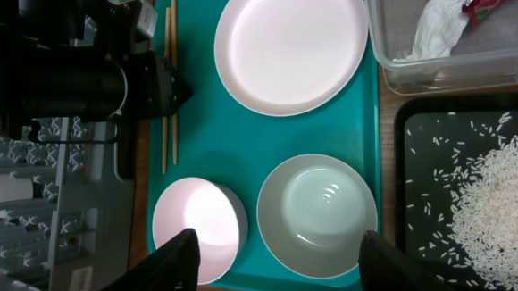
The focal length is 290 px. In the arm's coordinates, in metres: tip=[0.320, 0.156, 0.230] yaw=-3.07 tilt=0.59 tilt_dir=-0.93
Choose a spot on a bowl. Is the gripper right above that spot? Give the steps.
Bowl: pixel (317, 212)
Going straight down, the gripper lands at: (351, 185)
Gap right in the picture ≈ -0.037 m
Gap up in the picture ≈ -0.031 m
Picture right, in the arm's axes = (cos(yaw), sin(yaw)) = (cos(-3.07), sin(-3.07)) = (-0.997, -0.072)
Picture up, in the arm's axes = (-sin(yaw), cos(yaw)) = (0.072, -0.997)
Move = gap right × picture right + gap up × picture up = -0.037 × (-0.997, -0.072) + (-0.031) × (0.072, -0.997) = (0.035, 0.034) m
New position = tip + move = (0.320, 0.156) + (0.035, 0.034) = (0.355, 0.190) m
Distance to move = √(0.035² + 0.034²) = 0.049 m
Lined up (within 0.02 m)? 0.049 ≥ 0.02, so no
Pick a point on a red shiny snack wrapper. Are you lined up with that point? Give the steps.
Red shiny snack wrapper: pixel (483, 5)
Going straight down, the gripper lands at: (351, 185)
Gap right in the picture ≈ 0.118 m
Gap up in the picture ≈ 0.165 m
Picture right, in the arm's axes = (cos(yaw), sin(yaw)) = (cos(-3.07), sin(-3.07)) = (-0.997, -0.072)
Picture up, in the arm's axes = (-sin(yaw), cos(yaw)) = (0.072, -0.997)
Move = gap right × picture right + gap up × picture up = 0.118 × (-0.997, -0.072) + 0.165 × (0.072, -0.997) = (-0.106, -0.173) m
New position = tip + move = (0.320, 0.156) + (-0.106, -0.173) = (0.214, -0.017) m
Distance to move = √((-0.106)² + (-0.173)²) = 0.203 m
Lined up (within 0.02 m)? 0.203 ≥ 0.02, so no
